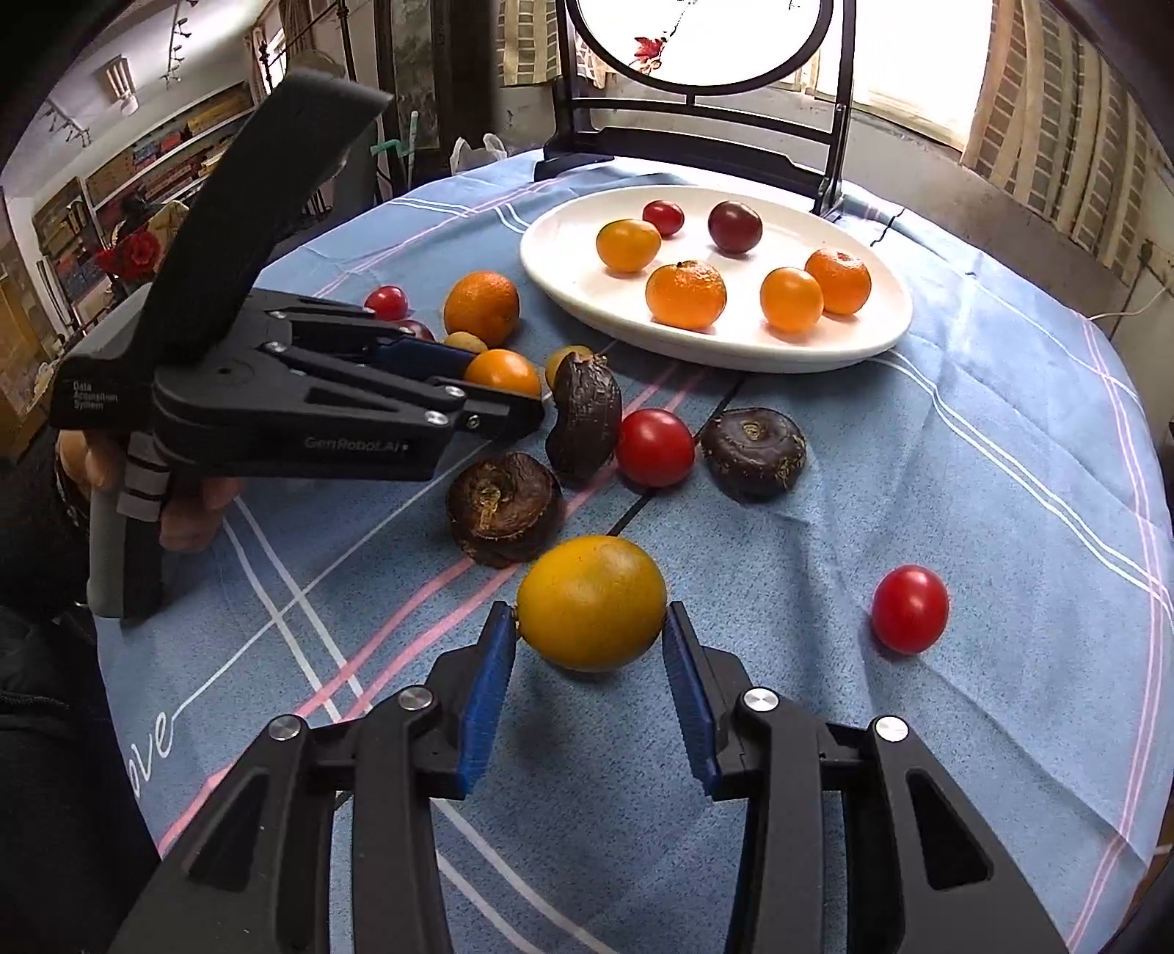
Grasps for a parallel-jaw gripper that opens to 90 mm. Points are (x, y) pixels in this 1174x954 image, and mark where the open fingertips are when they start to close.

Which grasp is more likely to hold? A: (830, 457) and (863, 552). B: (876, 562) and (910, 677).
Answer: B

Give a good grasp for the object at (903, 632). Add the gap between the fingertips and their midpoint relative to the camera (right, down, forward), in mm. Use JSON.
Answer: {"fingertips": [[864, 557], [933, 677]], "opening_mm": 54, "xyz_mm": [111, 42, 130]}

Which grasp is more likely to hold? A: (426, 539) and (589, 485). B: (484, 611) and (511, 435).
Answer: B

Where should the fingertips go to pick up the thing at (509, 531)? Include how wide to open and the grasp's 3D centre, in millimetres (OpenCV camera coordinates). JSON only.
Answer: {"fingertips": [[502, 592], [511, 447]], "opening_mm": 63, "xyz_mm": [-31, 5, 163]}

